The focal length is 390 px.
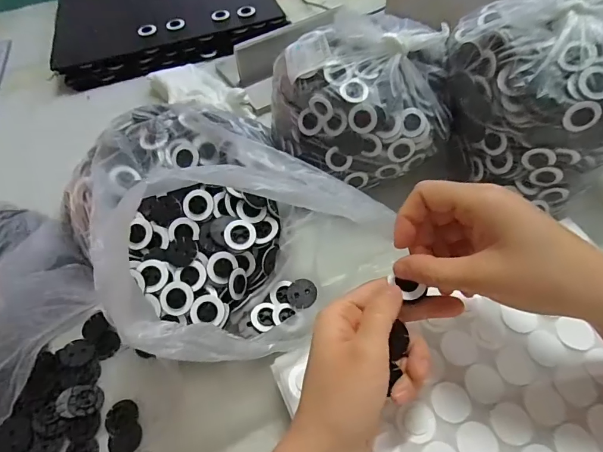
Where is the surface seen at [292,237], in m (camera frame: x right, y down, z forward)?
(-0.008, 0.010, 0.359)

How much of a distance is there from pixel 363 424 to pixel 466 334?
0.129 metres

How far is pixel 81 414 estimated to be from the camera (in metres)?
0.325

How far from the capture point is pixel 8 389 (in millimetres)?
257

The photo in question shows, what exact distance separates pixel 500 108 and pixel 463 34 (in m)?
0.080

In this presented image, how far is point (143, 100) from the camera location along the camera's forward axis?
0.585 metres

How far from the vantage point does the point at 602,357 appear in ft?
0.955

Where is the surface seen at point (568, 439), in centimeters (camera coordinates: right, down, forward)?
(18.0, 14.4, 26.7)

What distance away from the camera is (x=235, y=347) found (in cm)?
27.9

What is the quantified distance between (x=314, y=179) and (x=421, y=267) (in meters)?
0.110

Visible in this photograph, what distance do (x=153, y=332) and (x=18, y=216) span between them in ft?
0.909

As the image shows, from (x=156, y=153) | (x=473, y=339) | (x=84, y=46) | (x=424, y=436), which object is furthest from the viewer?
(x=84, y=46)

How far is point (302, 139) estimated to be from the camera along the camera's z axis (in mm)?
409

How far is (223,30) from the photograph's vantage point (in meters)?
0.630

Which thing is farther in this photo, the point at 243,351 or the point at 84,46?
the point at 84,46

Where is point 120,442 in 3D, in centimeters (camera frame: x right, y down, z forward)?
(-14.4, 17.3, 31.4)

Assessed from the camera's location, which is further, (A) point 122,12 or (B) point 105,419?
(A) point 122,12

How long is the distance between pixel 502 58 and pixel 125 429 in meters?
0.438

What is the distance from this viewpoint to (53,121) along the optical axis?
57.7 centimetres

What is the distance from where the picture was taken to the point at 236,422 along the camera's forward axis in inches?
12.58

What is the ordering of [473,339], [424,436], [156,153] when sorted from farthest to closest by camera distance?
[156,153] > [473,339] > [424,436]

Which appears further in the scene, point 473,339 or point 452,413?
point 473,339

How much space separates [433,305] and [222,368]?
0.590 feet
